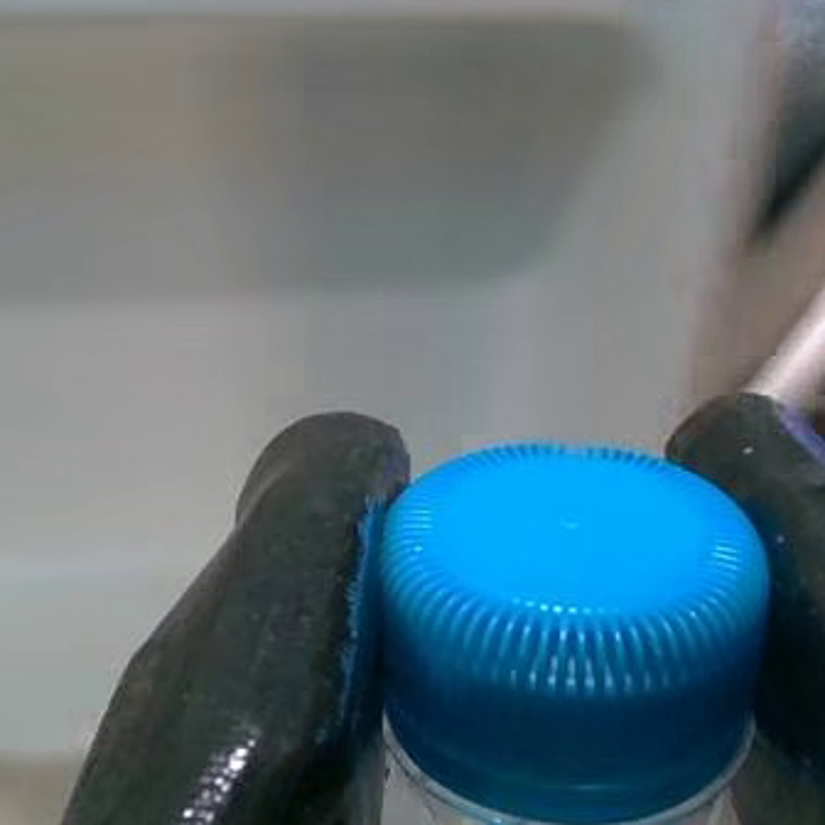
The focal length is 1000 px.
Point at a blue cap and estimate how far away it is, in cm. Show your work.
Location: (573, 615)
Edge pixels: (384, 634), (762, 634)
Apparent span = 762 - 384 = 378 px
Actual span ~ 2.7 cm
Distance = focal length * actual span / apparent span = 1000 * 2.7 / 378 = 7.1 cm
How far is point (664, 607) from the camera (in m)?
0.067
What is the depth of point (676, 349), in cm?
23.1
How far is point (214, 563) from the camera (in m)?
0.072
